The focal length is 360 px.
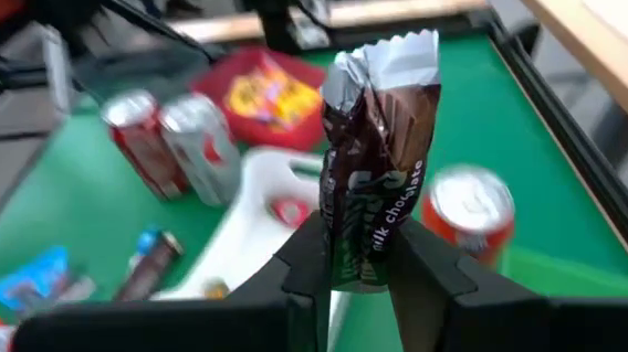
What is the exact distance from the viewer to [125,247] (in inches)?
16.26

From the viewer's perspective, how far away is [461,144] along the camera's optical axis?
0.46 metres

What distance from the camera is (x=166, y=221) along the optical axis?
43.0 centimetres

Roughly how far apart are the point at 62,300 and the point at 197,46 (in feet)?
1.40

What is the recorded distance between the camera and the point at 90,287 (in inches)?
15.05

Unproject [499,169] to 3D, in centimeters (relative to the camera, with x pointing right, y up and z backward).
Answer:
(21.9, 0.8, -42.1)

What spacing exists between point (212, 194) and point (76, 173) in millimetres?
242

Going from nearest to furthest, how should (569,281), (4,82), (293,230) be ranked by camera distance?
(569,281)
(293,230)
(4,82)

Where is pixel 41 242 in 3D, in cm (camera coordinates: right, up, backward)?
(-33.0, -8.0, -43.4)

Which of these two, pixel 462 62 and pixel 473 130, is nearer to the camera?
pixel 473 130

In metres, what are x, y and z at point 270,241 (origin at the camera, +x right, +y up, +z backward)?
(-0.047, -0.070, -0.387)

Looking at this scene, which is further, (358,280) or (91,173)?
(91,173)

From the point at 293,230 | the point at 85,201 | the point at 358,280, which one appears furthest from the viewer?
the point at 85,201

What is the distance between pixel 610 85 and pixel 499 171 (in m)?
0.23

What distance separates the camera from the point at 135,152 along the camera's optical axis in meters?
0.39

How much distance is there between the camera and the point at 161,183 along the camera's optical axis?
425 millimetres

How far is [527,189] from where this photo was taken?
15.67 inches

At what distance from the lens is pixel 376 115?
72mm

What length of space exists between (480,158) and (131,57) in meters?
0.58

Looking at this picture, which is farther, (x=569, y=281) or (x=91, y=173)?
(x=91, y=173)

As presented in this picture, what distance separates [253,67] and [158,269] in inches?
12.78

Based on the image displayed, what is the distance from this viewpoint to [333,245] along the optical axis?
0.09m

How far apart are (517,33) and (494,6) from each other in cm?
14.5
